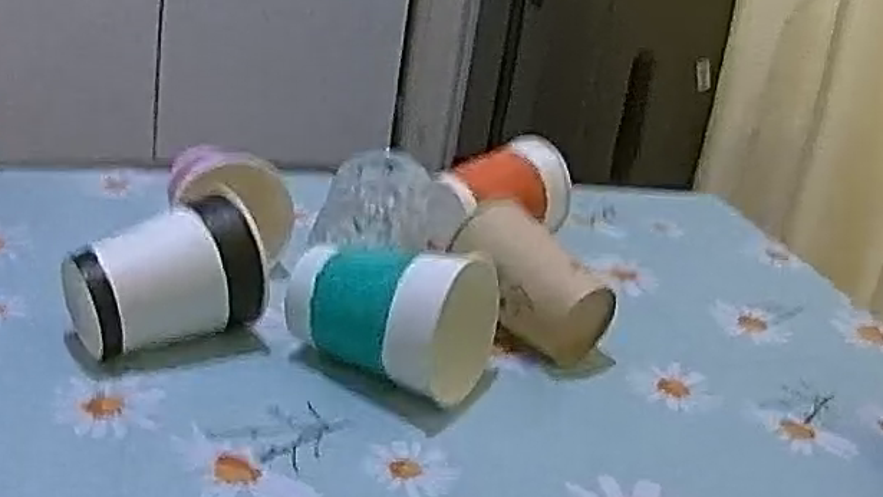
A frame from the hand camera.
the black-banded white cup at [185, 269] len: 10.2 cm.
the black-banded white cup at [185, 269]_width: 6.2 cm.
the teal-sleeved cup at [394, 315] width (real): 6.1 cm.
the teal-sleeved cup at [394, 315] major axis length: 10.5 cm.
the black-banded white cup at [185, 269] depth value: 42.5 cm.
